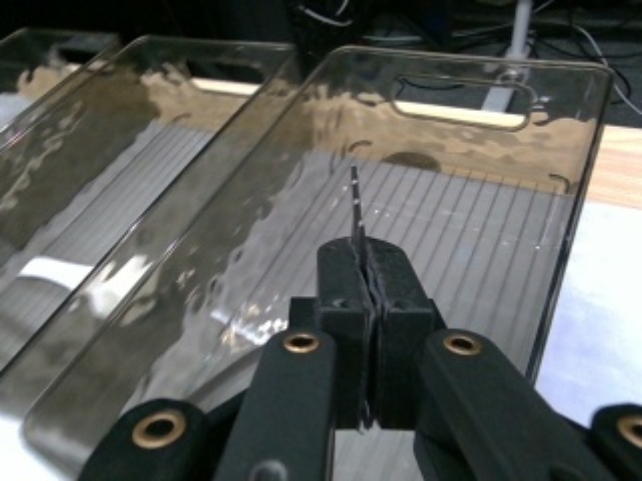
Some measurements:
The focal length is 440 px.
What's the distance to point (x=486, y=95) from the camera position?
A. 0.557 m B. 0.118 m C. 1.212 m D. 0.256 m
Answer: D.
Camera-to-point (x=101, y=281) range?
A. 0.048 m B. 0.024 m C. 0.196 m D. 0.097 m
Answer: C.
Find the depth of point (x=514, y=213).
A. 0.261 m B. 0.119 m C. 0.176 m D. 0.080 m
Answer: A.
Could you estimate how far point (x=582, y=91) is from the camera?
A. 0.229 m B. 0.449 m
Answer: A.
I want to know how far point (x=514, y=213) is from point (x=55, y=425).
A. 0.367 m B. 0.535 m C. 0.252 m
Answer: C.
Tell me how far into the scene point (x=340, y=99) sits, measured from the camera.
A. 0.447 m B. 0.294 m C. 0.193 m
Answer: B.
Give the depth of point (x=568, y=327) relative to the camera.
A. 0.416 m B. 0.809 m C. 0.213 m
Answer: C.
